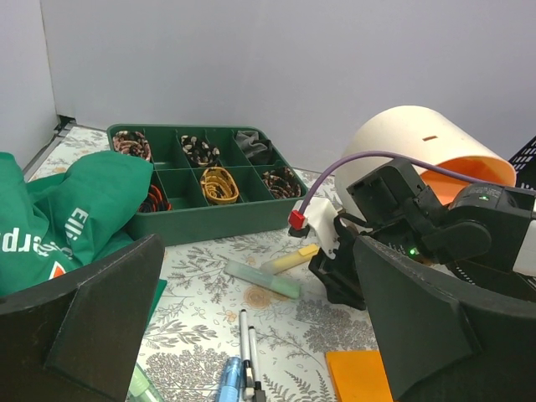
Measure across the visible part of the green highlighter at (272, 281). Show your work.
Real span ≈ 11.8 cm
Edges: (225, 266), (300, 291)
Apparent span = sqrt((300 - 225)^2 + (291 - 266)^2) = 79 px
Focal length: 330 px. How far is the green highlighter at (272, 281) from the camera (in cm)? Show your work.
Distance from the camera = focal length * real span / apparent span = 330 * 11.8 / 79 = 49.3 cm
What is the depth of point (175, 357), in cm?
38.8
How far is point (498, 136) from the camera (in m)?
0.799
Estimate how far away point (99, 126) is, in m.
0.717
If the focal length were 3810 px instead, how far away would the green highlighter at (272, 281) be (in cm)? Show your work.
Distance from the camera = focal length * real span / apparent span = 3810 * 11.8 / 79 = 569.1 cm
